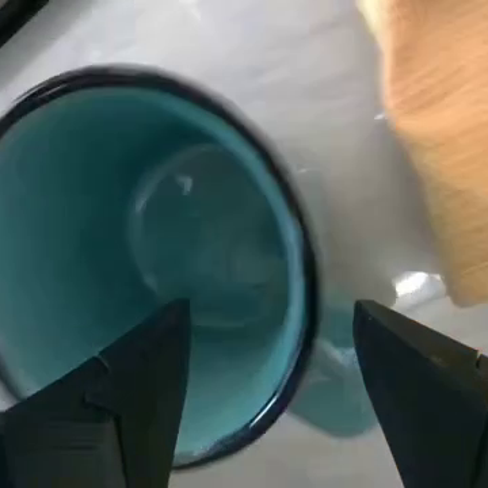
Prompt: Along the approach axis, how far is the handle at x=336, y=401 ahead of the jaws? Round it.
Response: Still 8cm.

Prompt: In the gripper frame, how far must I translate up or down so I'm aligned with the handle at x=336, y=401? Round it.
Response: It's 9cm down in the gripper's frame.

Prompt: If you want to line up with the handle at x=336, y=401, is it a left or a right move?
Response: Right, that's it.

